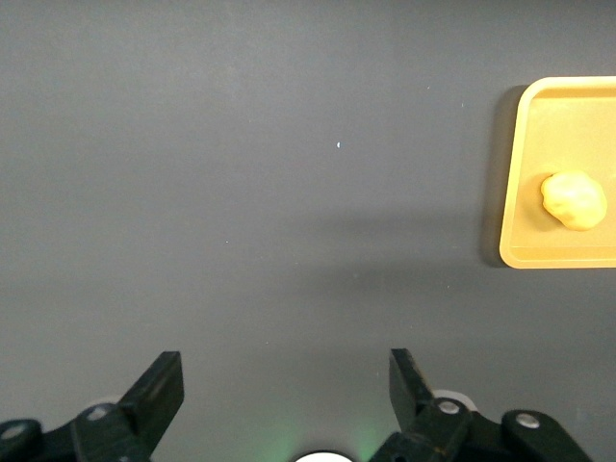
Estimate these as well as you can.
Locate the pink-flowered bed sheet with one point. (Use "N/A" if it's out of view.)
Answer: N/A
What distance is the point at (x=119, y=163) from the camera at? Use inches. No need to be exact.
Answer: ~21 inches
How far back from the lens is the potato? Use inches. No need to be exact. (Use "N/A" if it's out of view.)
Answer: ~19 inches
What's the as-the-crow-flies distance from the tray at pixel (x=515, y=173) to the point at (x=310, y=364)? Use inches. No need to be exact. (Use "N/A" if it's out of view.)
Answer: ~17 inches
